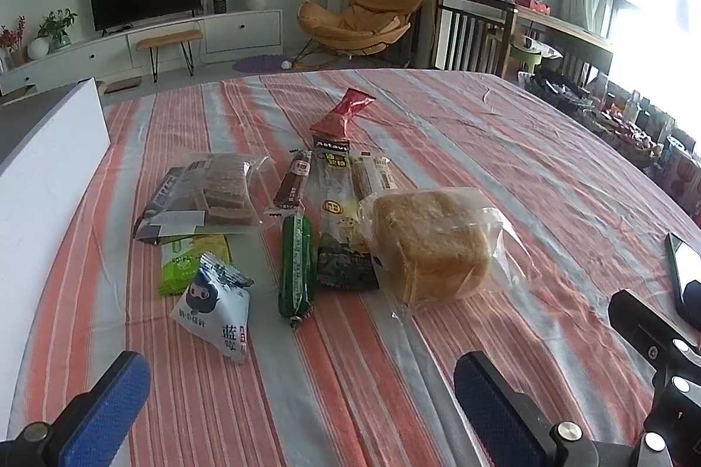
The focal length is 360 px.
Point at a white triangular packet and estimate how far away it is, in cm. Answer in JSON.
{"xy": [217, 310], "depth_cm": 19.7}
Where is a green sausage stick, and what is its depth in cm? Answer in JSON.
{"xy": [297, 272], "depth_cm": 22.8}
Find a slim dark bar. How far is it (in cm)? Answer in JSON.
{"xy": [295, 185], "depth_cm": 30.0}
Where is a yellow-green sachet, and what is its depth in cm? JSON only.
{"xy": [187, 261], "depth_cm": 25.3}
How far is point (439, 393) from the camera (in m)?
0.188
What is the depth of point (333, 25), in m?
1.906
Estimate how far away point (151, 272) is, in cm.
25.8
